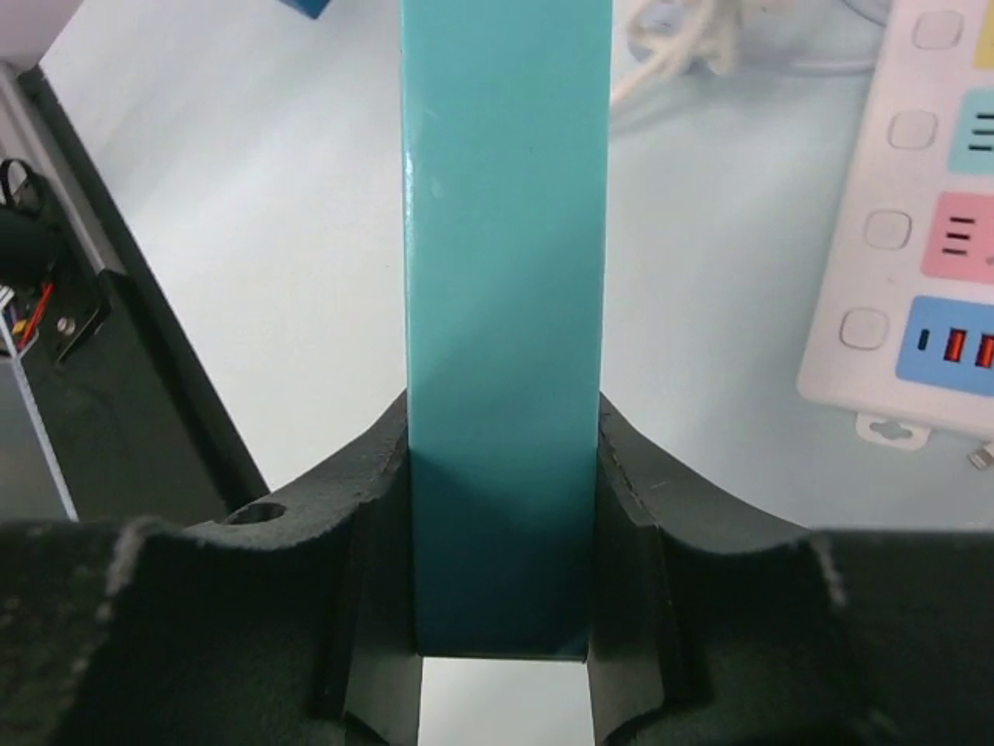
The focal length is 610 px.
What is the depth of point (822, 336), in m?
0.265
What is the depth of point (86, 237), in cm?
52.6
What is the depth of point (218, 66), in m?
0.536
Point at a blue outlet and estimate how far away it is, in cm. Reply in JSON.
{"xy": [948, 348], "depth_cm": 24.3}
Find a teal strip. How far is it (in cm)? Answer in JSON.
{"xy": [505, 76], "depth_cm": 10.5}
